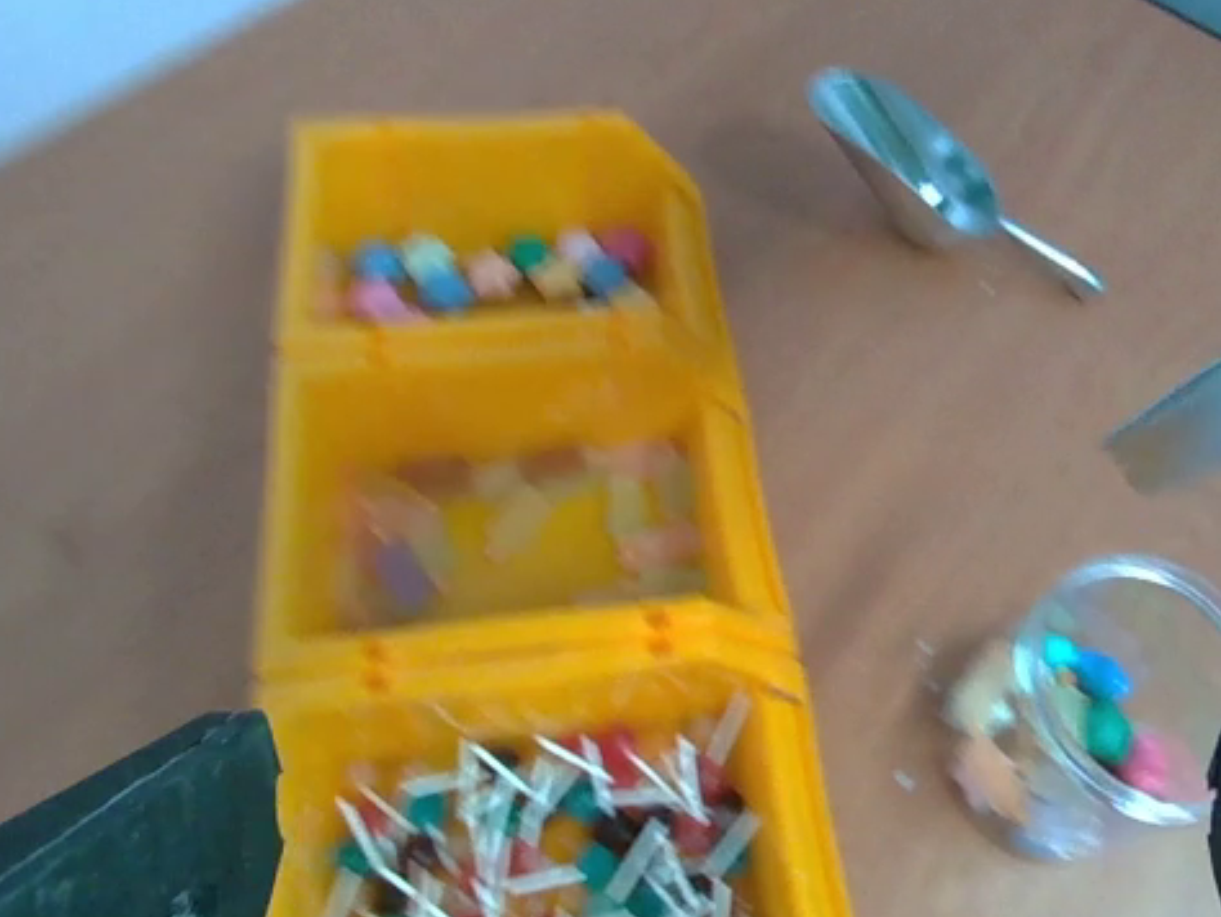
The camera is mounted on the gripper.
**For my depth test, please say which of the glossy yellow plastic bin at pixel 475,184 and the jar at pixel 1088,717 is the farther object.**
The glossy yellow plastic bin.

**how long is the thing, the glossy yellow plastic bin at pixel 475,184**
18.1 cm.

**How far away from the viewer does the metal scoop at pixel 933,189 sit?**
51.8 cm.

